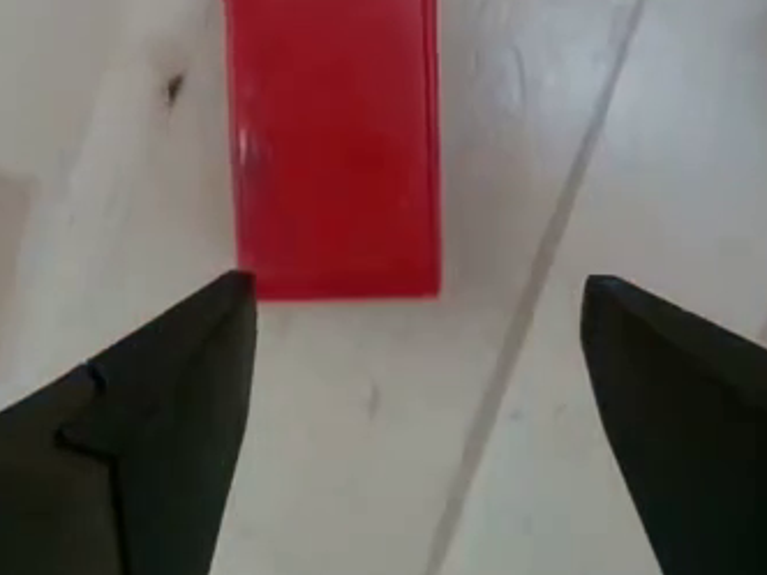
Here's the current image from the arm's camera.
Q1. In the end effector's frame, what displacement reaches the red block? A rough figure will do.
A1. left 0.01 m, up 0.02 m and forward 0.02 m

